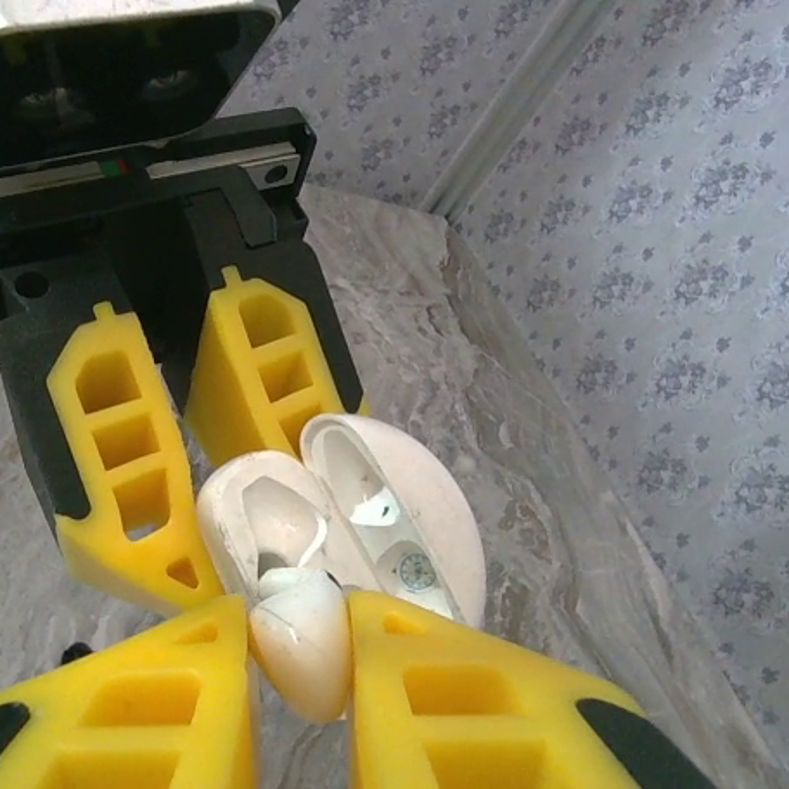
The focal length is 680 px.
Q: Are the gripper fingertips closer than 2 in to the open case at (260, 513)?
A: yes
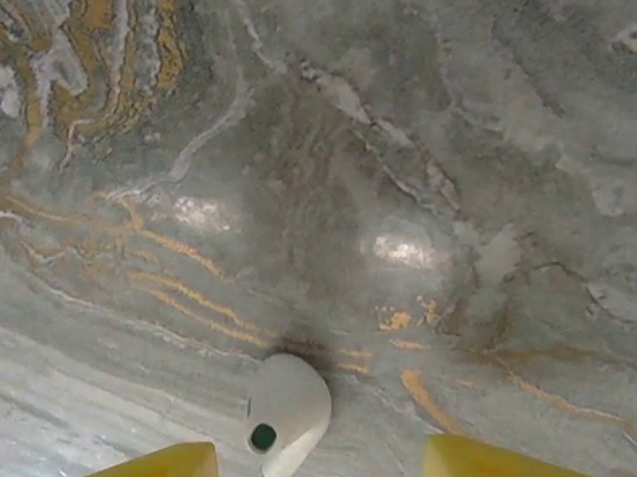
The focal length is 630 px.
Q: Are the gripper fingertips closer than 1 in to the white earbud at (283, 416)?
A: yes
